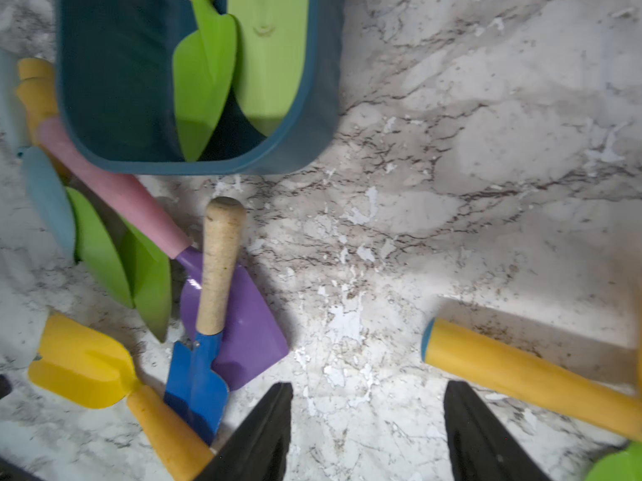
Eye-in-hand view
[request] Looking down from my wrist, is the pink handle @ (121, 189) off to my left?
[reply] Yes.
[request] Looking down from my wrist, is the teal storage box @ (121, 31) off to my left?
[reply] Yes.
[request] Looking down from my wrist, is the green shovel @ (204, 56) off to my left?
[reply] Yes.
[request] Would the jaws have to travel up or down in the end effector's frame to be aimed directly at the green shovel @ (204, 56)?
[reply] Up.
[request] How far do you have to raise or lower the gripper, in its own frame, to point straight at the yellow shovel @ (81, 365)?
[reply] Down: 11.1 centimeters.
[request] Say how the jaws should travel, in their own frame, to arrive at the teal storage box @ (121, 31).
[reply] Left: 16.2 centimeters, then up: 12.1 centimeters, then forward: 16.2 centimeters.
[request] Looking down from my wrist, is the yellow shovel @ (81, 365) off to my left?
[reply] Yes.
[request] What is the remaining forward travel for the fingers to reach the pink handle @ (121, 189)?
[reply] Approx. 10.4 centimeters.
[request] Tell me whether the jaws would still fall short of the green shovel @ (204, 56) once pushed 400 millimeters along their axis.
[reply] No.
